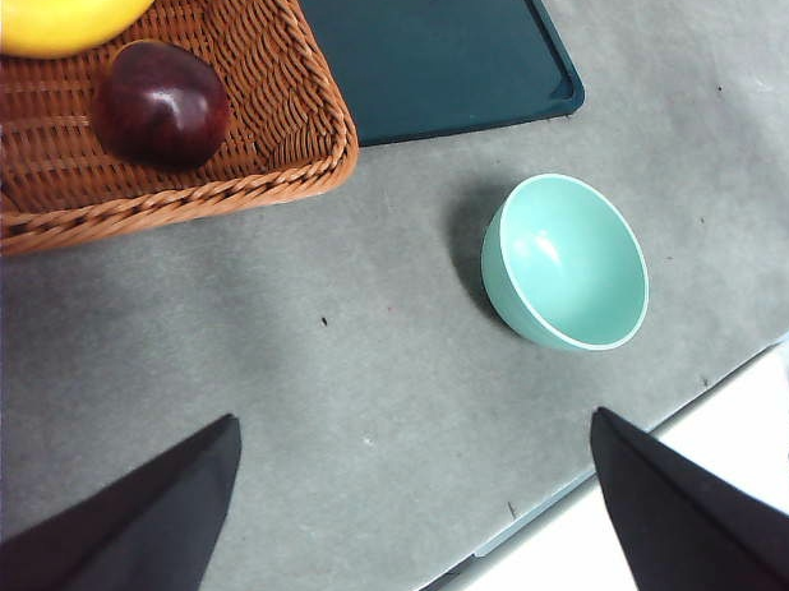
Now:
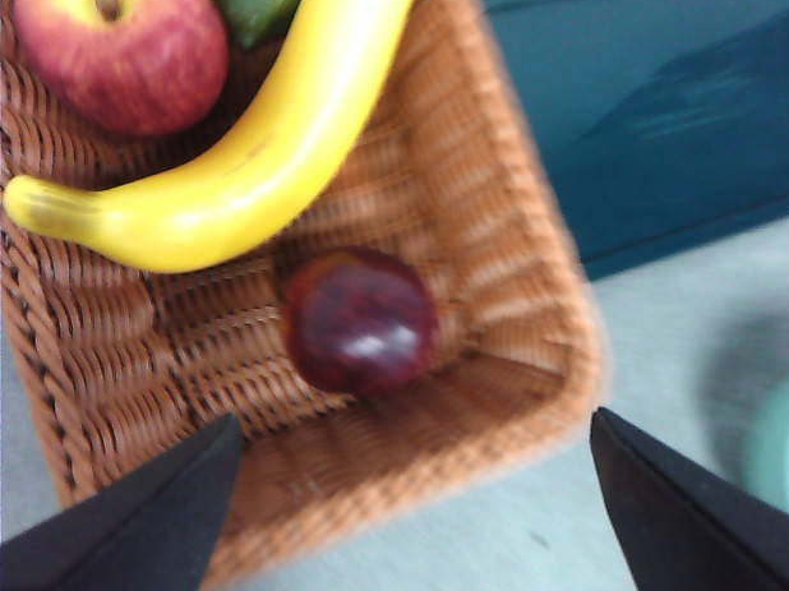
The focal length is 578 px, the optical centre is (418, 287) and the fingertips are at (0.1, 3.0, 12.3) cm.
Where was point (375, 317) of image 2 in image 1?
[173, 80]
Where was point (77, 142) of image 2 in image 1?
out of view
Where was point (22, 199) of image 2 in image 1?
out of view
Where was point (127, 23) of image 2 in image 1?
out of view
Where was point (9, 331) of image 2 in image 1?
out of view
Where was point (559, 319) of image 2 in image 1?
[328, 115]
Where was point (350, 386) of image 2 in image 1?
[151, 146]
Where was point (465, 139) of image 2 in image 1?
out of view
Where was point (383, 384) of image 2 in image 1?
[180, 135]
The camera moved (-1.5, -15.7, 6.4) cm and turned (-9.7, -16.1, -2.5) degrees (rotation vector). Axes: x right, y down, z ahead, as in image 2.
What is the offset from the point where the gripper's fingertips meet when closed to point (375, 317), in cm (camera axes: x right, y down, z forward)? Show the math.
Same point in image 1: (173, 80)
Lens distortion: small
Without the rotation = (173, 80) rotated by (9.7, 16.1, 2.5) degrees = (348, -26)
Parallax in y = -26 - 317 = -343 px
Pixels from centre = -26 - 287 = -313 px
Depth = (focal length * move down - pixels from centre * move ahead) / parallax = (578 * (-15.7) - (-313) * 6.4) / (-343) = (-9074.6 - (-2003.2)) / (-343) = -7071.4 / (-343) = 20.6 cm
Right of the camera = (x - centre x) * depth / focal length = (375 - 418) * 20.6 / 578 = -1.5 cm
Down from the camera = (y - centre y) * depth / focal length = (317 - 287) * 20.6 / 578 = 1.1 cm
Offset = (right, down, depth) - fingertips = (-1.5, 1.1, 20.6) - (0.1, 3.0, 12.3) = (-1.6, -1.9, 8.3) cm
If I closed now, would that point be between the fingertips? no
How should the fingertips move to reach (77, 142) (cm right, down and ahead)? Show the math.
Same point in image 1: out of view, so can't triangulate
Estimated depth ~ 23.1 cm
Right of the camera = (x - centre x) * depth / focal length = (77 - 418) * 23.1 / 578 = -13.6 cm
Down from the camera = (y - centre y) * depth / focal length = (142 - 287) * 23.1 / 578 = -5.8 cm
Offset = (right, down, depth) - fingertips = (-13.6, -5.8, 23.1) - (0.1, 3.0, 12.3) = (-13.7, -8.8, 10.8) cm
If I closed now, would that point be between the fingertips? no
